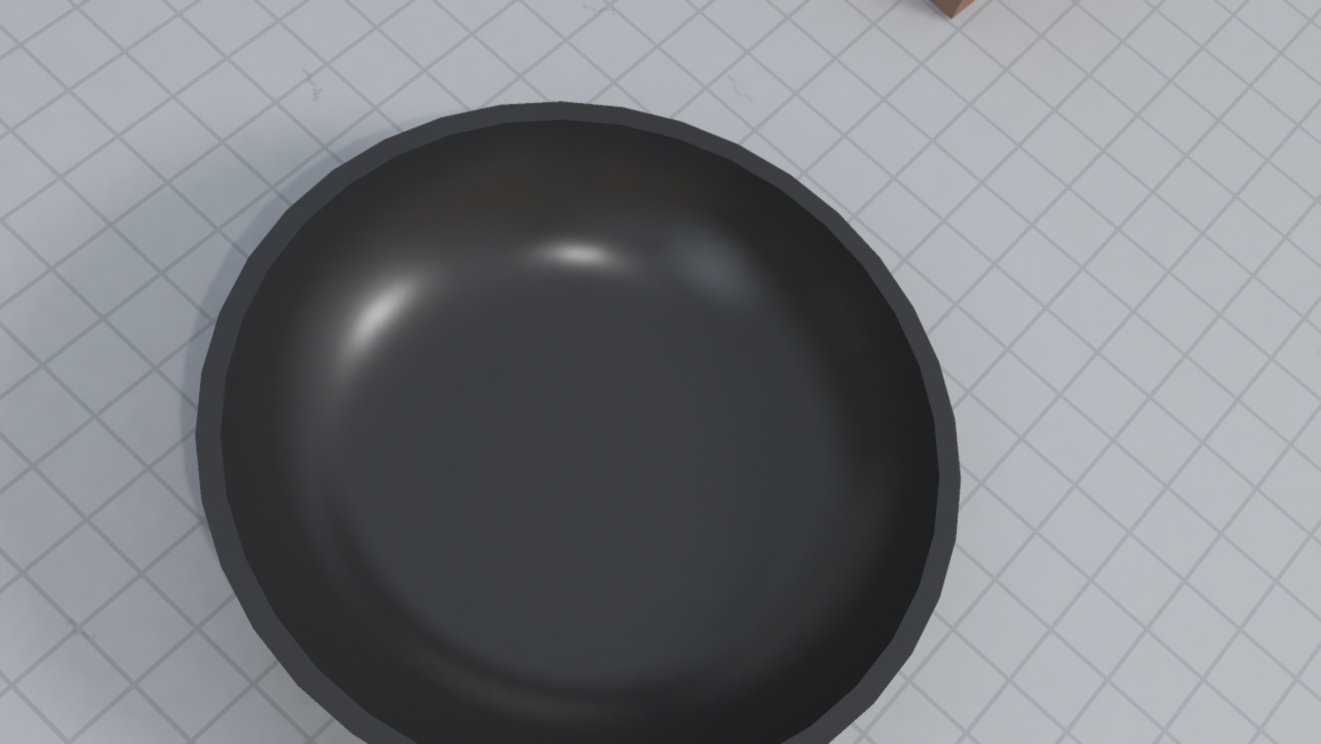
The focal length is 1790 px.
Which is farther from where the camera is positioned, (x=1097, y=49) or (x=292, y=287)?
(x=1097, y=49)

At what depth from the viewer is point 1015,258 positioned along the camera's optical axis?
279 millimetres

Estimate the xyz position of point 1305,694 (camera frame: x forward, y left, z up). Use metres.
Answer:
(0.257, -0.093, -0.046)

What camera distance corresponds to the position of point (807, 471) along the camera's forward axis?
9.82 inches

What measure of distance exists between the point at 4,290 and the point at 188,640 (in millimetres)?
56

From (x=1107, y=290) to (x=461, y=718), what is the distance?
0.125 meters

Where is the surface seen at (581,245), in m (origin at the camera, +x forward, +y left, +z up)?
(0.256, 0.011, 0.018)

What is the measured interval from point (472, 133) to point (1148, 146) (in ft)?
0.384

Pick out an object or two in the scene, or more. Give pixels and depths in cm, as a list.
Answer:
- bowl (576, 441): 24.7 cm

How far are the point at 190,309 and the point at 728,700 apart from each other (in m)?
0.092

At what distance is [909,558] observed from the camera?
0.233 m

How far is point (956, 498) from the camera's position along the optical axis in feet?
0.770

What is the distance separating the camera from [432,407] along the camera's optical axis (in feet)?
0.804

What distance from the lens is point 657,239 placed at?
25.7 cm

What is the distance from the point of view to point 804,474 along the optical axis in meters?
0.249

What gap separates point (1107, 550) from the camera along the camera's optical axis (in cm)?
26.1

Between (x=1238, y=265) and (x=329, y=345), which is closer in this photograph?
(x=329, y=345)
